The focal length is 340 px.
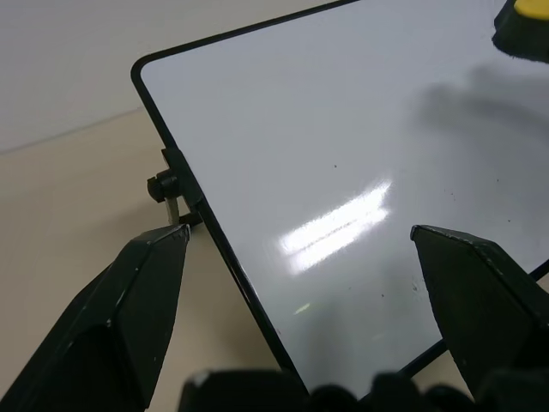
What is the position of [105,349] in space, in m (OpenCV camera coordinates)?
(-0.030, 0.026, 0.061)

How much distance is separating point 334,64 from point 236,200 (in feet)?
0.345

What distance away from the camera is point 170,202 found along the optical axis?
0.177 meters

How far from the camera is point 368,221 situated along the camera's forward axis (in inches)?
6.36

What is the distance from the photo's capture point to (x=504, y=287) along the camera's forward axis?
0.217ft

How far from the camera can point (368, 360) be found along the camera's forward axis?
137 millimetres

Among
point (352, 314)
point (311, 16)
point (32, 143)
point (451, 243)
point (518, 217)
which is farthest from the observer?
point (32, 143)

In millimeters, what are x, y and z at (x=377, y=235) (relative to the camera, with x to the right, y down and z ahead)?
(49, 14, 159)

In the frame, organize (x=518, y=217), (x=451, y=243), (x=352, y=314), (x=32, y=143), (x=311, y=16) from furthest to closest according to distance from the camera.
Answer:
1. (x=32, y=143)
2. (x=311, y=16)
3. (x=518, y=217)
4. (x=352, y=314)
5. (x=451, y=243)

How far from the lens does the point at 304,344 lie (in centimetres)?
13.7

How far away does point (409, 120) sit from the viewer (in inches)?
7.48

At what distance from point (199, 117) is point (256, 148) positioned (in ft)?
0.111

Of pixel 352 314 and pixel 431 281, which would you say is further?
pixel 352 314

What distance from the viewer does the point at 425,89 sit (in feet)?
0.661

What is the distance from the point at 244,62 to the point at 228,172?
71 millimetres

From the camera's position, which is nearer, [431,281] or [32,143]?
[431,281]

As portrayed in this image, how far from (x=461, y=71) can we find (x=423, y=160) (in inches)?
3.12

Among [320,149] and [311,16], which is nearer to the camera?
[320,149]

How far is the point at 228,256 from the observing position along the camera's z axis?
0.147 metres

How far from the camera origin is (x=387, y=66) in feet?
0.672

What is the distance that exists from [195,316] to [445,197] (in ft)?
0.477

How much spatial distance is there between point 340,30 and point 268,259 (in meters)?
0.154

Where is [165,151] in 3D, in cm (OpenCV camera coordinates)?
(-5.1, -2.6, 16.1)
